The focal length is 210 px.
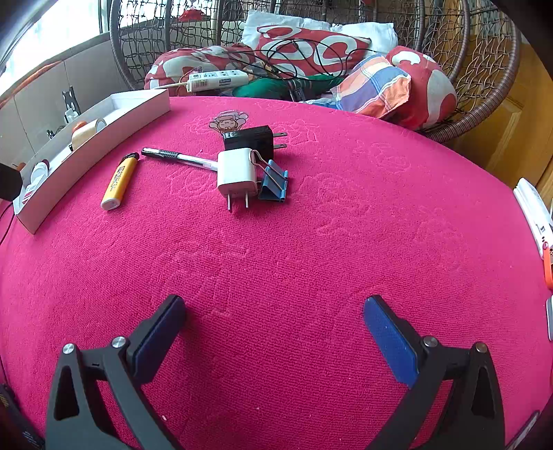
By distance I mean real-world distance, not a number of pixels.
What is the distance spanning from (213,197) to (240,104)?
0.695ft

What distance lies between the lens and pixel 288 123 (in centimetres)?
24.0

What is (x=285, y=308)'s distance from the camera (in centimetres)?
11.3

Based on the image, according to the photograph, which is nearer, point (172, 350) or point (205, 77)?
point (172, 350)

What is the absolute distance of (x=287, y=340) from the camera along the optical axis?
10.3 centimetres

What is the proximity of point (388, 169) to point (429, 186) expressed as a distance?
0.05 meters

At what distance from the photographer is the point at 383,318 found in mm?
85

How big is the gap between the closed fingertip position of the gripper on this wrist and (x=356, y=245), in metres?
0.06

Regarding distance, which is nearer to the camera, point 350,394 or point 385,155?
point 350,394

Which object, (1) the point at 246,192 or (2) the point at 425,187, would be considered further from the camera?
(2) the point at 425,187

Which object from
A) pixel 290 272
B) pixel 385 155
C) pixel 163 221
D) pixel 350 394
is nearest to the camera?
pixel 350 394

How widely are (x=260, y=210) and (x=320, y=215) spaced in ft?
0.14

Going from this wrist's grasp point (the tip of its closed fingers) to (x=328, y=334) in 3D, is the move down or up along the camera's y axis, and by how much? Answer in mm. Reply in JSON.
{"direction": "down", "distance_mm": 18}

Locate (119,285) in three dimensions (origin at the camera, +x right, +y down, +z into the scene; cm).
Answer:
(-10.9, 3.7, 11.7)

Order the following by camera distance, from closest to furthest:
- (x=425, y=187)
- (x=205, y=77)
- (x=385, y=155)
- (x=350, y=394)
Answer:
(x=350, y=394) < (x=425, y=187) < (x=385, y=155) < (x=205, y=77)

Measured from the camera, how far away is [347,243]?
0.14 meters

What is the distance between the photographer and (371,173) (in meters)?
0.18

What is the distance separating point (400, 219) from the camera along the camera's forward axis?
0.495ft

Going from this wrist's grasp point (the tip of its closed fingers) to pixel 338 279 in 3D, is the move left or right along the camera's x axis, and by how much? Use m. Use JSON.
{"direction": "right", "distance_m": 0.038}

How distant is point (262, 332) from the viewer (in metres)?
0.11

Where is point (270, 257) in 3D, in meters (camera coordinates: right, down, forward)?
(-0.003, 0.015, 0.133)

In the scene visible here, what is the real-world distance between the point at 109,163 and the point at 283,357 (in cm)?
29.0

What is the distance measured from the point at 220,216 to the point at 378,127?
0.25 meters

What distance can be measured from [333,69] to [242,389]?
737 millimetres

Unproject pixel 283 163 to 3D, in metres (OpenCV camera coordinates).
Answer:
(0.008, -0.064, 0.189)

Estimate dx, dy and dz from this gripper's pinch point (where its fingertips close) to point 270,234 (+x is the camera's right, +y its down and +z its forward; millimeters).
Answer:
(-4, -36, 13)

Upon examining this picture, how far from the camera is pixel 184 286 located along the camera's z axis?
12.0 centimetres
